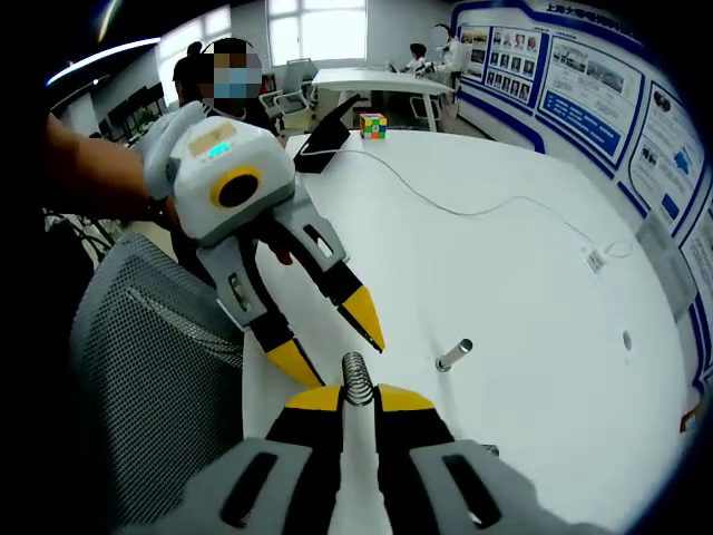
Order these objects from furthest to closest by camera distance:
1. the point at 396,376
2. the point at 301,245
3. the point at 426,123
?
the point at 426,123
the point at 396,376
the point at 301,245

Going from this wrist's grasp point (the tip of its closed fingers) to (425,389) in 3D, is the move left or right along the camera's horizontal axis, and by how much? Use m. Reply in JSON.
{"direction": "right", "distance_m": 0.057}

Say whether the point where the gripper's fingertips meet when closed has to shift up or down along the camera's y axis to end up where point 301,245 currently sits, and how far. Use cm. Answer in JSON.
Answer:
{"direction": "up", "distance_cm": 8.2}

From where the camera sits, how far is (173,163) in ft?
0.27

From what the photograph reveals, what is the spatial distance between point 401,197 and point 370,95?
153.33 inches

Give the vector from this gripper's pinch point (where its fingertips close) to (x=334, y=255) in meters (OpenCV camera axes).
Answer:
(-0.021, -0.075, 0.030)

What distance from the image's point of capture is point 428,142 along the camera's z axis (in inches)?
20.65

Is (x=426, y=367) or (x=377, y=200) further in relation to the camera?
(x=377, y=200)

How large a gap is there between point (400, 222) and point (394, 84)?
1.82 m

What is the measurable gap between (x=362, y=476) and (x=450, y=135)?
0.78 m

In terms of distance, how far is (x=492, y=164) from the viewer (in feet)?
1.56

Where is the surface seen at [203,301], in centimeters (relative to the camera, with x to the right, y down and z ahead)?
(-15.9, 2.7, 19.9)

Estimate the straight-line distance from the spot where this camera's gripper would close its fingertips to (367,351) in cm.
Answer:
9.7

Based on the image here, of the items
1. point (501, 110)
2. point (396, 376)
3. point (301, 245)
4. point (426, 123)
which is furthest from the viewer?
point (501, 110)

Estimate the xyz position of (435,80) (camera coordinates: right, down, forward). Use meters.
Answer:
(0.728, -1.909, 1.629)

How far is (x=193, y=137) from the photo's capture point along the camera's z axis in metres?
0.08

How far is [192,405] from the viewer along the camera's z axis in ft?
0.58

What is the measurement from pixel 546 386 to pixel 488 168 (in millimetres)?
475

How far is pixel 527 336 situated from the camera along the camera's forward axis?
224 mm

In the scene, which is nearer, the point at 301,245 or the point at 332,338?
the point at 301,245

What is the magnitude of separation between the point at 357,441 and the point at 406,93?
8.565ft

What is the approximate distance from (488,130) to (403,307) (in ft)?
11.92

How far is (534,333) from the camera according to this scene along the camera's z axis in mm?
225

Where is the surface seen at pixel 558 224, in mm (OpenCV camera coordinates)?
(414, -106, 353)

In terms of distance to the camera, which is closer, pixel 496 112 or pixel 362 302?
pixel 362 302

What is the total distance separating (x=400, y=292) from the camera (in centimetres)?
26.1

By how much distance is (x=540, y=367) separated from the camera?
19.9 centimetres
